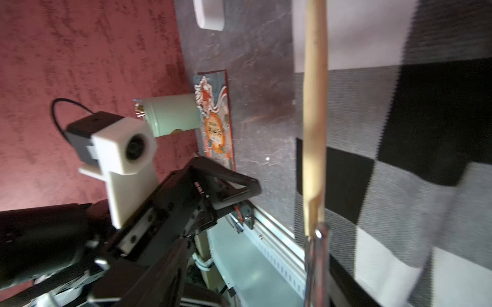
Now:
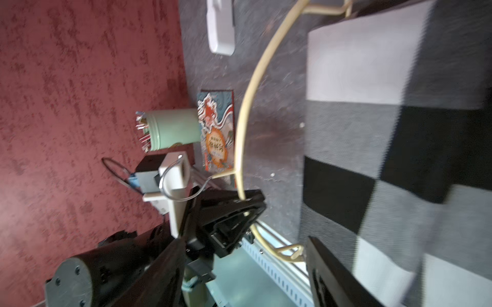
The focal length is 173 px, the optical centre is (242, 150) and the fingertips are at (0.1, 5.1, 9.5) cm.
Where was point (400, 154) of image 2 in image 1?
[401, 128]
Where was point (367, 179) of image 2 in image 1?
[364, 159]
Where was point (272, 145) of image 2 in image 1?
[265, 127]
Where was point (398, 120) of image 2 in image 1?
[397, 85]
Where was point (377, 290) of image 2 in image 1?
[379, 288]
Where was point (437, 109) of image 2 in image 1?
[445, 64]
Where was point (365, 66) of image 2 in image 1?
[358, 23]
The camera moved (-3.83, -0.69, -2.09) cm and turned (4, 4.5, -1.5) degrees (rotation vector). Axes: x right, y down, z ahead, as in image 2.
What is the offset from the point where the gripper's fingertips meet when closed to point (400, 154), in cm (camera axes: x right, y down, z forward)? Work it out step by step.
Match in image 1: (401, 128)
Lens distortion: small
With the camera's turn undone = (401, 128) rotated by (-4, -4.5, 1.5) degrees = (377, 145)
Shift in x = 377 − 400 = -23 px
Pixels from centre = 377 − 242 = 135 px
Depth = (focal length × move right − pixels from centre × move ahead) ÷ shift = (173 × (-3.83) − 135 × (-2.09)) ÷ (-23) = (-662.59 − (-282.15)) ÷ (-23) = -380.44 ÷ (-23) = 16.5 cm
Right of the camera = (x − centre x) × depth ÷ focal length = (400 − 242) × 16.5 ÷ 173 = 15.1 cm
Down from the camera = (y − centre y) × depth ÷ focal length = (154 − 150) × 16.5 ÷ 173 = 0.4 cm
Offset = (right, down, depth) − fingertips = (15.1, 0.4, 16.5) − (0.1, 5.1, 9.5) = (15.0, -4.7, 7.0) cm
Between the fingers? no
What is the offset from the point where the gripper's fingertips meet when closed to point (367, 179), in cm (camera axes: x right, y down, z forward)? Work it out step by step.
Match in image 1: (364, 159)
Lens distortion: small
With the camera's turn undone = (364, 159) rotated by (-4, -4.5, 1.5) degrees = (345, 173)
Shift in x = 345 − 367 = -22 px
Pixels from centre = 345 − 242 = 103 px
Depth = (focal length × move right − pixels from centre × move ahead) ÷ shift = (173 × (-3.83) − 103 × (-2.09)) ÷ (-22) = (-662.59 − (-215.27)) ÷ (-22) = -447.32 ÷ (-22) = 20.3 cm
Right of the camera ≈ 14.7 cm
Down from the camera ≈ 3.2 cm
Offset = (right, down, depth) − fingertips = (14.7, 3.2, 20.3) − (0.1, 5.1, 9.5) = (14.6, -1.9, 10.8) cm
Between the fingers? no
